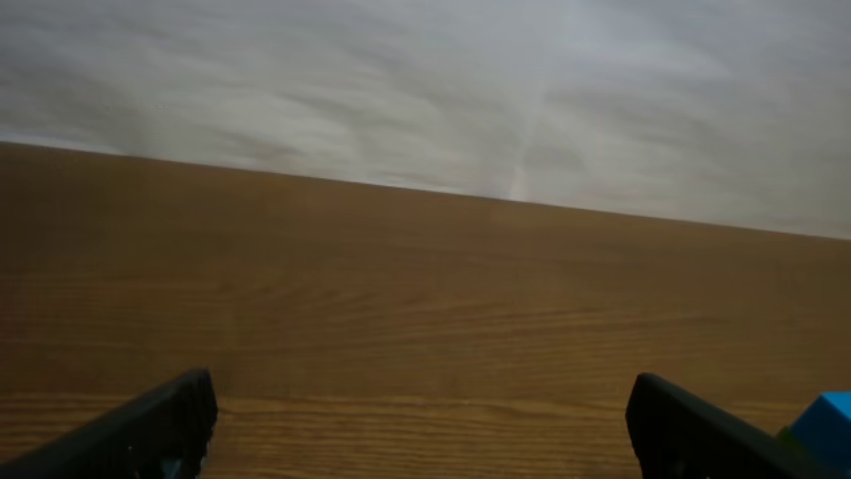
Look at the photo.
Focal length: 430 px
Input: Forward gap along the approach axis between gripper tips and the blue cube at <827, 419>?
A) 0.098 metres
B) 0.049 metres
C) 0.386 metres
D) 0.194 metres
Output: A
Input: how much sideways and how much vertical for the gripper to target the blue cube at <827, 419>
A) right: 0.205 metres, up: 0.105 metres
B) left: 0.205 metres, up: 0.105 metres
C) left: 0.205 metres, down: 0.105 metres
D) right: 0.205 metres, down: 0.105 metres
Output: D
